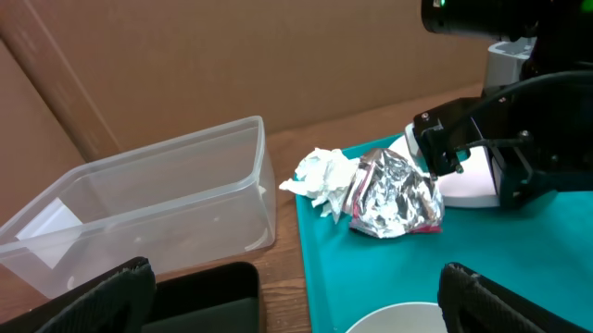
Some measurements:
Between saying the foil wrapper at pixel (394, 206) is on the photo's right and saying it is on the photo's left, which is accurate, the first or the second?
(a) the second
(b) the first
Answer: b
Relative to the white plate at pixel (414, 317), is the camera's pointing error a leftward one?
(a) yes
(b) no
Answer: a
